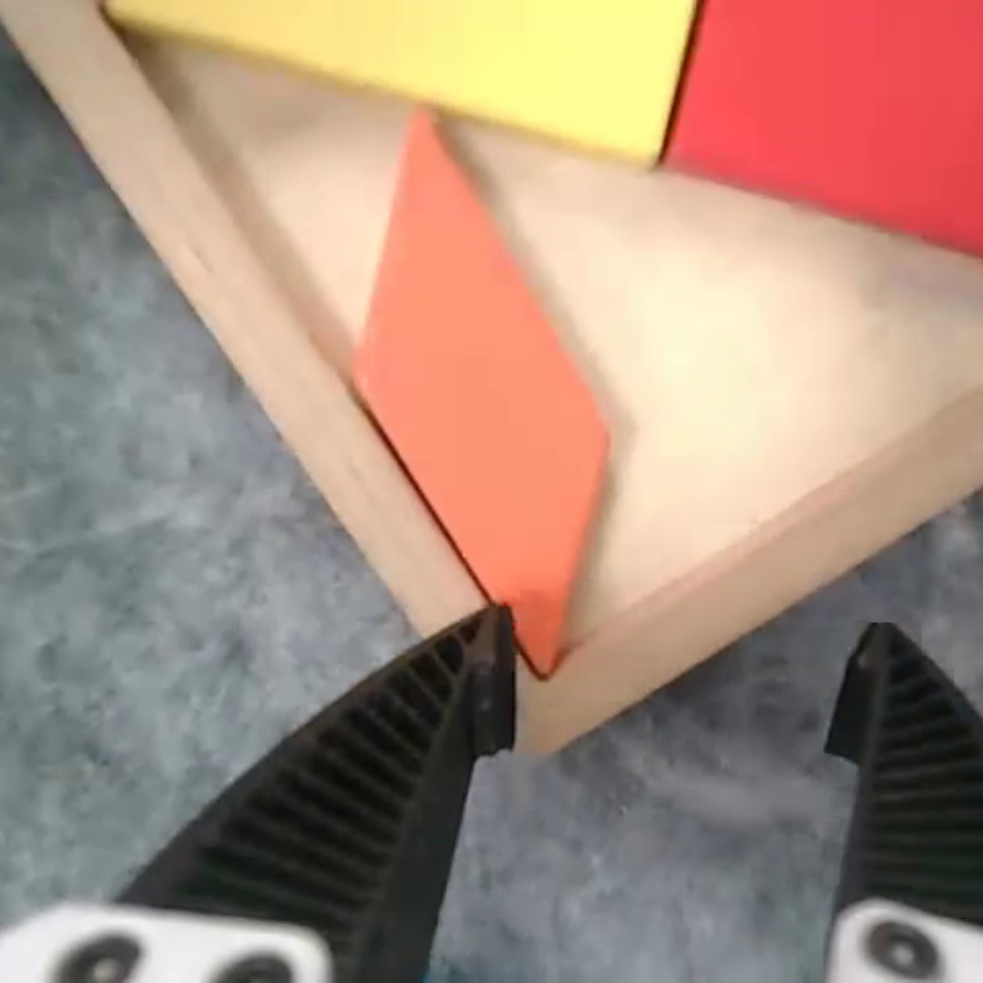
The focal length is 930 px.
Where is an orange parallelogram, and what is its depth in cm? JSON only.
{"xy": [484, 390], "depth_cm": 12.7}
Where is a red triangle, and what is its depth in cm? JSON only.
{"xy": [889, 121], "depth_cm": 12.4}
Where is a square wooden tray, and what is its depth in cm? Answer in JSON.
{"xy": [889, 494], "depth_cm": 13.2}
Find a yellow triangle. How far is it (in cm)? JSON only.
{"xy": [437, 54], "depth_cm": 11.9}
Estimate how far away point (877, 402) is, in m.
0.137
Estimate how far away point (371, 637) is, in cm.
13.7
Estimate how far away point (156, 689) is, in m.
0.135
